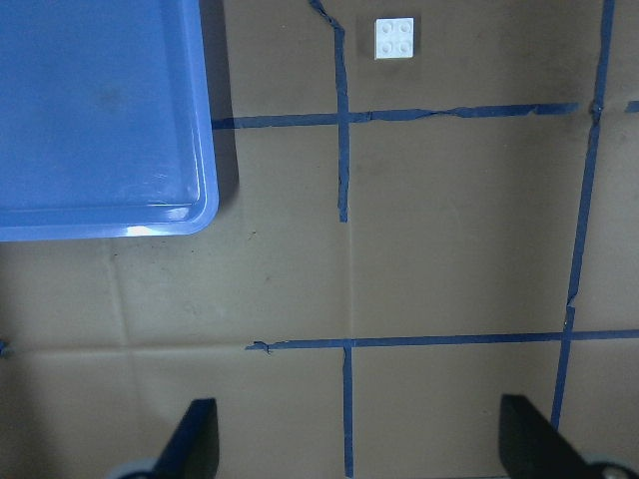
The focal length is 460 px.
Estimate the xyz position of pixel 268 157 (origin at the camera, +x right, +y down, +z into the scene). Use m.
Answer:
(-0.052, -0.080, 0.451)

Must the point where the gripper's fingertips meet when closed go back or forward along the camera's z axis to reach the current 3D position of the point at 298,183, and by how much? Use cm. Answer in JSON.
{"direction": "forward", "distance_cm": 29.8}

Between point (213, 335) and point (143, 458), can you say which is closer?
point (213, 335)

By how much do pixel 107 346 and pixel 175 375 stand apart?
81 millimetres

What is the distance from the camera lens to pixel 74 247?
483 mm

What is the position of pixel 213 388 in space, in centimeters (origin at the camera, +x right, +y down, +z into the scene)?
(-12.4, 17.1, 53.2)

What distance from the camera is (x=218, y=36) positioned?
419 millimetres

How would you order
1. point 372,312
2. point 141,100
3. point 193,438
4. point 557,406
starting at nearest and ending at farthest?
1. point 193,438
2. point 141,100
3. point 372,312
4. point 557,406

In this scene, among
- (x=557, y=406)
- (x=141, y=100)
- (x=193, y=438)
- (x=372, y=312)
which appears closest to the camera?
(x=193, y=438)

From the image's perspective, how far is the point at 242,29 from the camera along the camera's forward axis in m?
0.417

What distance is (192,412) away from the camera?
0.134 metres

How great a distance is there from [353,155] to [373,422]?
0.310 meters

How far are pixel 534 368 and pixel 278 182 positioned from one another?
350mm

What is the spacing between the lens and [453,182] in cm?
45.6

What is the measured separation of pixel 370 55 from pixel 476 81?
10.1cm

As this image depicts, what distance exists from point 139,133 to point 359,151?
0.212 metres

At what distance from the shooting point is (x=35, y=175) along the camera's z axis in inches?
18.07

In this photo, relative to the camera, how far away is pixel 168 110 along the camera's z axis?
1.440ft

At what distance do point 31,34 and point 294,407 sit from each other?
0.462 metres

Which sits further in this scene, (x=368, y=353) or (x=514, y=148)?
(x=368, y=353)

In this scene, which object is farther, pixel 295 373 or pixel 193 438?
pixel 295 373

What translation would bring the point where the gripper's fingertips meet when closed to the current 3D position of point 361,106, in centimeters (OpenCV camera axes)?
(2.6, -18.3, 27.6)

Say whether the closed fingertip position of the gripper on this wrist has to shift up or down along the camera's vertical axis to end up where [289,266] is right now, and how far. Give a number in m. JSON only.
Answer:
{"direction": "up", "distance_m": 0.029}

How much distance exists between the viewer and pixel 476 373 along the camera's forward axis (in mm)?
519

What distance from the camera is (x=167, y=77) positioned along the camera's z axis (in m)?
0.430

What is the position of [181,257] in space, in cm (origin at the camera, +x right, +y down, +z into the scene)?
(-14.6, 1.9, 48.4)

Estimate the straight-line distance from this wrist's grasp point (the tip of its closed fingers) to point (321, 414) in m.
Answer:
0.406
